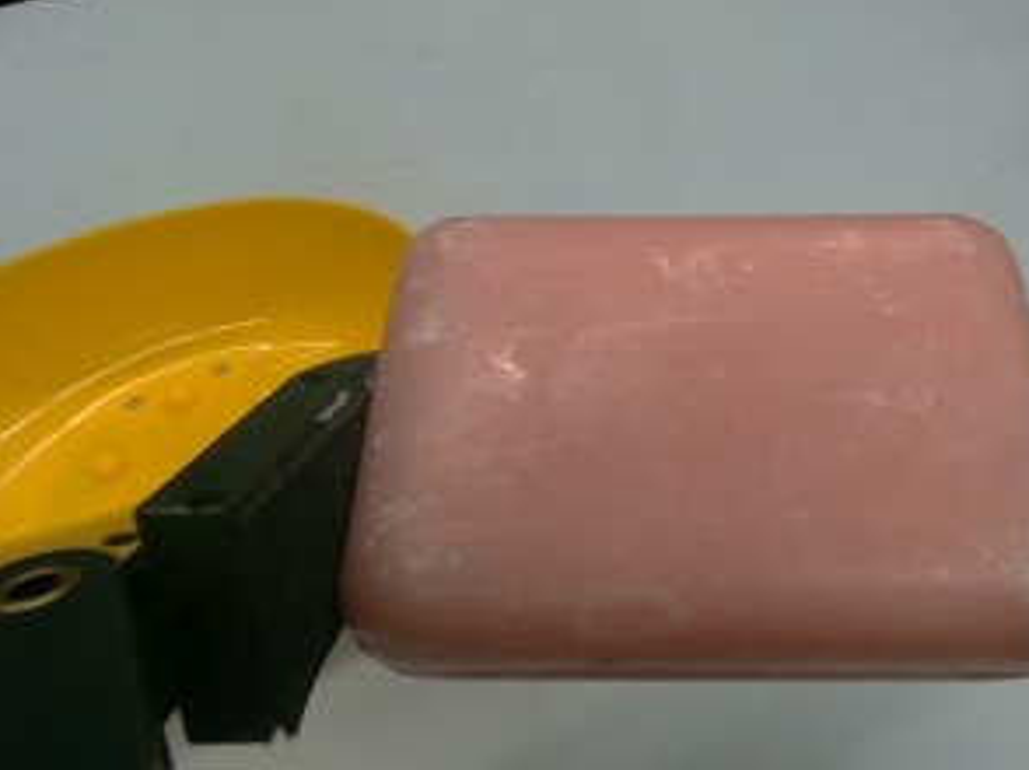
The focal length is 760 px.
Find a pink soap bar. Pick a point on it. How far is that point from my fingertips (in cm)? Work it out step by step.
Where the fingertips would meet: at (691, 400), depth ≈ 11.4 cm
Pink soap bar: at (715, 474), depth ≈ 7.4 cm
Ahead = object depth − fingertip depth = 7.4 − 11.4 = -4.0 cm
Right of the fingertips ≈ -0.1 cm
Down from the fingertips ≈ 0.5 cm
Straight-line distance = √(ahead² + right² + down²) = √((-4.0)² + (-0.1)² + 0.5²) = 4.0 cm
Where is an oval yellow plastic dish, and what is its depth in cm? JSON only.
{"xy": [82, 362], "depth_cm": 18.1}
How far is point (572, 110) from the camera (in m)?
0.293
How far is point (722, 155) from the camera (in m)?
0.282
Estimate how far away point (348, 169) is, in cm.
26.8
